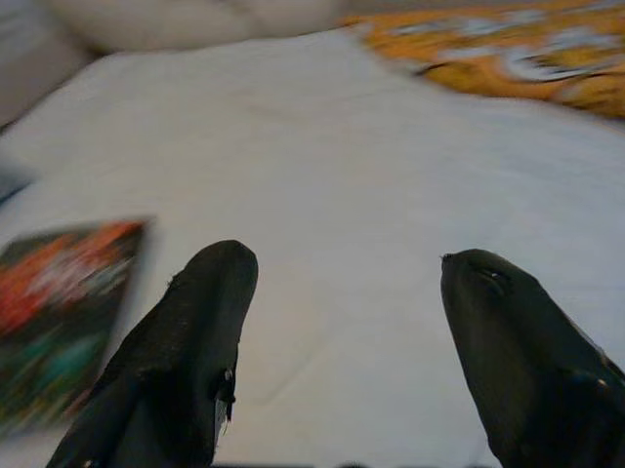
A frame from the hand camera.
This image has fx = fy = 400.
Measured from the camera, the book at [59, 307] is 31.3 cm away.
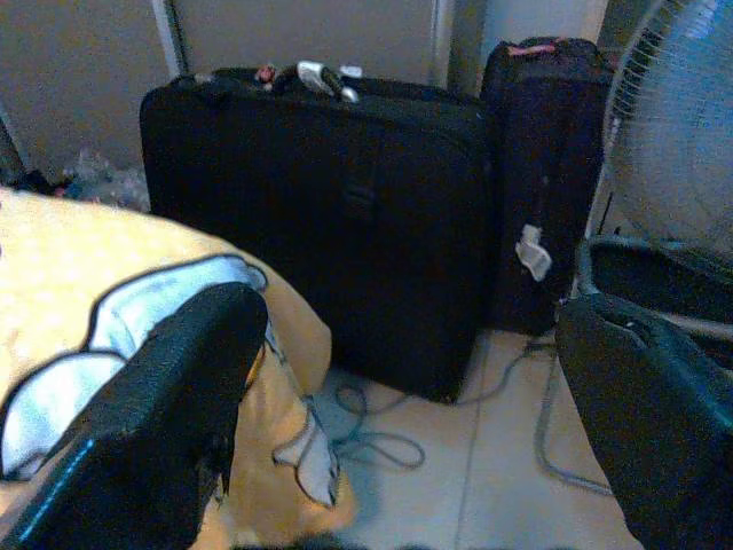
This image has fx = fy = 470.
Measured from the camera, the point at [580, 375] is 9.1 cm away.
